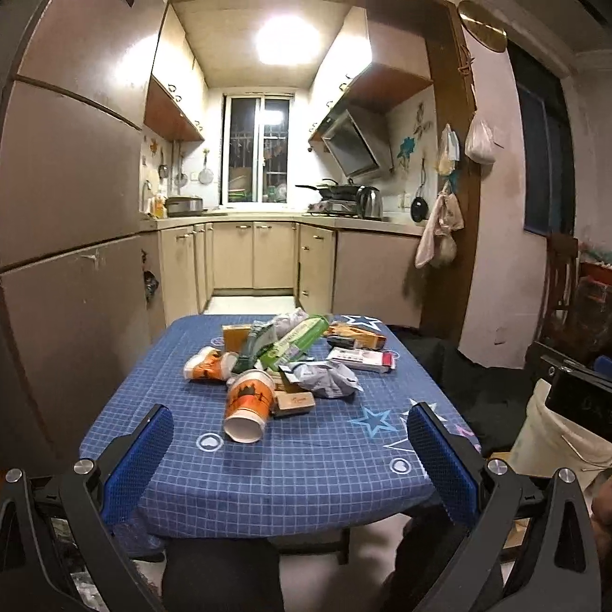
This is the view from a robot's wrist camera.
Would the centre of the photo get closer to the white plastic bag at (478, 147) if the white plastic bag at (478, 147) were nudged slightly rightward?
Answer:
no
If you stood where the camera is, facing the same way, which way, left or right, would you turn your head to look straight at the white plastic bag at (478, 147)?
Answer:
right
